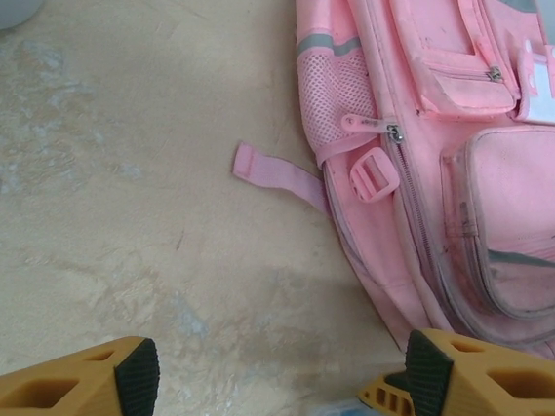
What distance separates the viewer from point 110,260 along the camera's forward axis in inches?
8.67

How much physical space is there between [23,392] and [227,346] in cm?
18.8

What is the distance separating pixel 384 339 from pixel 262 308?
0.400 ft

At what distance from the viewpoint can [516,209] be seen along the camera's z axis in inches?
11.47

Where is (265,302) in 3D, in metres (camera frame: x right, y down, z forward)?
(-0.008, 0.066, 0.268)

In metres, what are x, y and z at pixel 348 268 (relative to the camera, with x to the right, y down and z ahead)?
(0.059, 0.050, 0.315)

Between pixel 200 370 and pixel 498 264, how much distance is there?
0.219 meters

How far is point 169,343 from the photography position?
0.228m

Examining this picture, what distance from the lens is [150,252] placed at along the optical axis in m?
0.233

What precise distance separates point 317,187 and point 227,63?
0.386 feet

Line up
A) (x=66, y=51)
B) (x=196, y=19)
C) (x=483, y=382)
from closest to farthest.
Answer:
1. (x=483, y=382)
2. (x=66, y=51)
3. (x=196, y=19)

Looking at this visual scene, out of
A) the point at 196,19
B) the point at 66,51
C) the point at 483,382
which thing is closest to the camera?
the point at 483,382

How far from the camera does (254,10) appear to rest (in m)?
0.310

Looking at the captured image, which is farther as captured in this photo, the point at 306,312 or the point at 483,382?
the point at 306,312

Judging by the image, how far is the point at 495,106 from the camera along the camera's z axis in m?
0.298

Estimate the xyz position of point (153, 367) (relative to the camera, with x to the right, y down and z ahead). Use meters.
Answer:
(-0.030, 0.039, 0.092)

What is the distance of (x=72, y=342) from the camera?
0.663 ft

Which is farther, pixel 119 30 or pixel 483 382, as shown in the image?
pixel 119 30

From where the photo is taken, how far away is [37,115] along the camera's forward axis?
21.3 cm

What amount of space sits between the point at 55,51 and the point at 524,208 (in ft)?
1.130

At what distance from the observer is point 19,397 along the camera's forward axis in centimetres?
6.7

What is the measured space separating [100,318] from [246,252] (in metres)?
0.100
